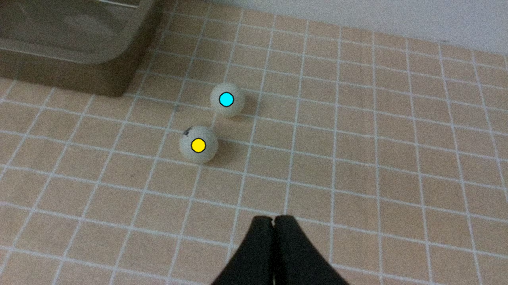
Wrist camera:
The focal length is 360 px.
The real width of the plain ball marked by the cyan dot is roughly 4 centimeters.
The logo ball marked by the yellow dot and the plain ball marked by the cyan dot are 7 centimeters apart.
